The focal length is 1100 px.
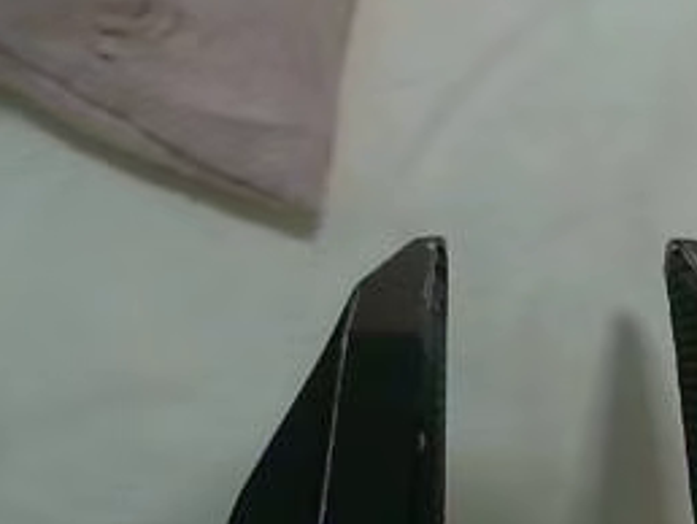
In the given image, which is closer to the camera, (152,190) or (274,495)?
(274,495)

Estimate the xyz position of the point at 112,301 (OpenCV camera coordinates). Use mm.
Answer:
(-32, 5, 157)

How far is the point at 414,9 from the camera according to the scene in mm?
158

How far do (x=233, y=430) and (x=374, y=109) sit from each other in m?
0.049

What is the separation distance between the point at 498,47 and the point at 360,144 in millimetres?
26

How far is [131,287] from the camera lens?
0.157 metres

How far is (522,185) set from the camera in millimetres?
156

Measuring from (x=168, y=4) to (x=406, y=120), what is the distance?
0.123ft

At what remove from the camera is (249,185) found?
0.500 ft

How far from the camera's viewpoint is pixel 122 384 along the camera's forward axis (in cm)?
15.6

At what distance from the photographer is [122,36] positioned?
144 millimetres

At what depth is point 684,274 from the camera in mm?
106

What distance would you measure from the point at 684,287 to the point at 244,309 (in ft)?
0.226

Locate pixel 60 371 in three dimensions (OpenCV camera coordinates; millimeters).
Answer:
(-39, 15, 157)

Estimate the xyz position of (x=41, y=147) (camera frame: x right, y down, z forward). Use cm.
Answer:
(-4.4, -1.7, 16.1)

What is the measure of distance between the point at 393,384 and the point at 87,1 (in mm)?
80

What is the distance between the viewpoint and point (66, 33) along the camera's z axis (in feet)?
0.483

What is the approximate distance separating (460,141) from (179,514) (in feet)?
0.212

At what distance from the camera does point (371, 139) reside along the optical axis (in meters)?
0.153

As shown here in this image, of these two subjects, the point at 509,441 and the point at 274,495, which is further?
the point at 509,441
